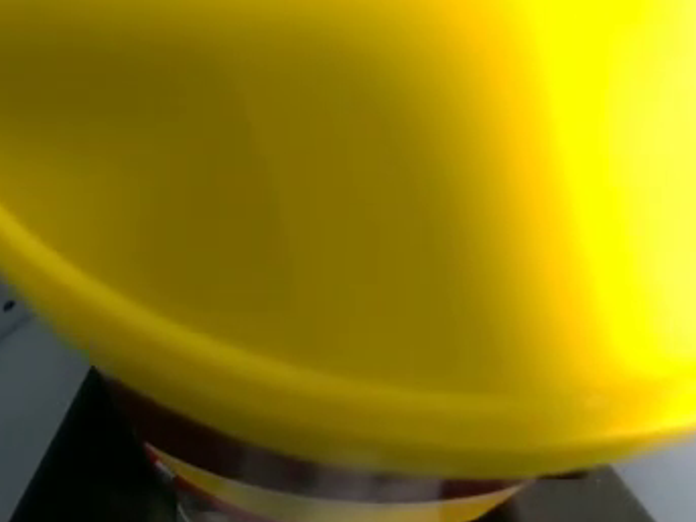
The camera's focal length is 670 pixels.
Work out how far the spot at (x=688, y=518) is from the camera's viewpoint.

24.7 cm

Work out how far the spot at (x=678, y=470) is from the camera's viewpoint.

25.9 cm

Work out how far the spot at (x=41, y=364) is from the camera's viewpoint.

25.7 cm

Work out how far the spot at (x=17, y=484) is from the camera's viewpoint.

22.5 cm

